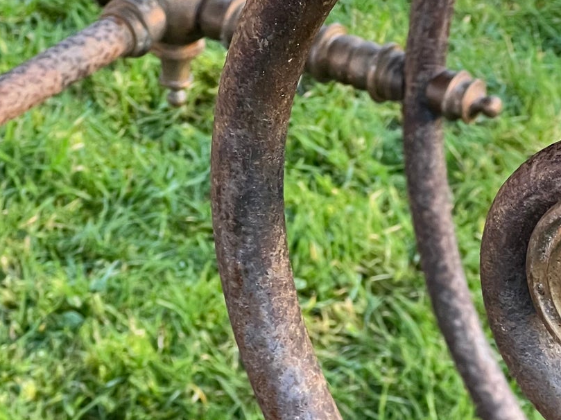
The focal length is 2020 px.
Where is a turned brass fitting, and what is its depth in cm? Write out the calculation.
Pixel: (388, 74)
Edge pixels: (312, 48), (501, 110)
Span in pixels = sqrt((501 - 312)^2 + (110 - 48)^2) = 199 px
True span: about 9.1 cm
Depth = focal length * true span / span in pixels = 2020 * 9.1 / 199 = 92.4 cm
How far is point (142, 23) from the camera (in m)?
0.88
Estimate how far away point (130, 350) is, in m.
1.17
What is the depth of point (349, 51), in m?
0.93
